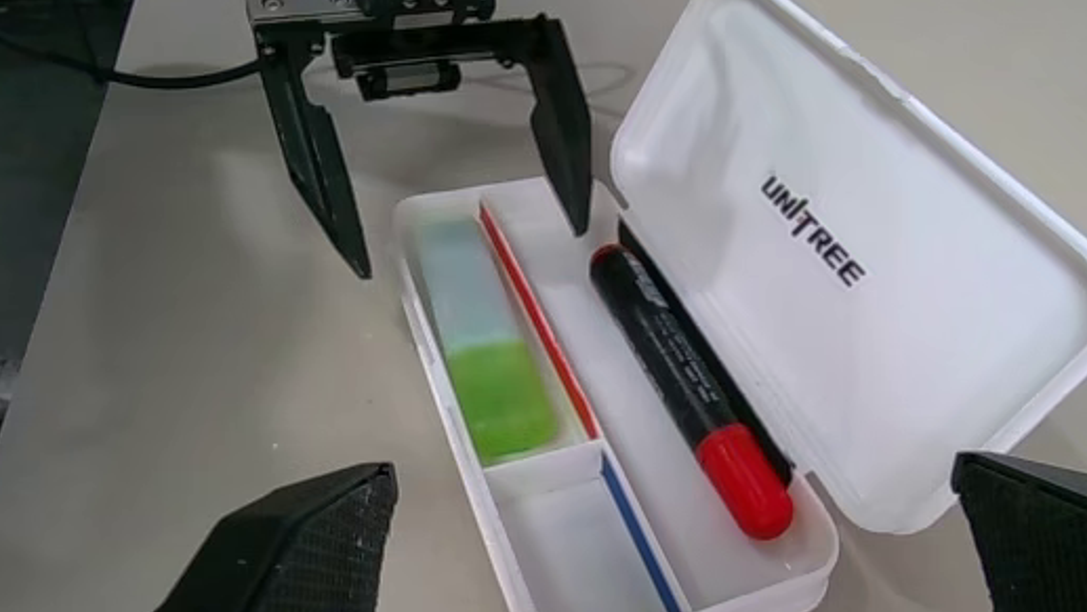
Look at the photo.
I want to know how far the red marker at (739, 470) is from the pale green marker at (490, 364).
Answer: 8.2cm
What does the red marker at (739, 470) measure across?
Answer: 1.7cm
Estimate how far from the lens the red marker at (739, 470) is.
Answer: 23.2cm
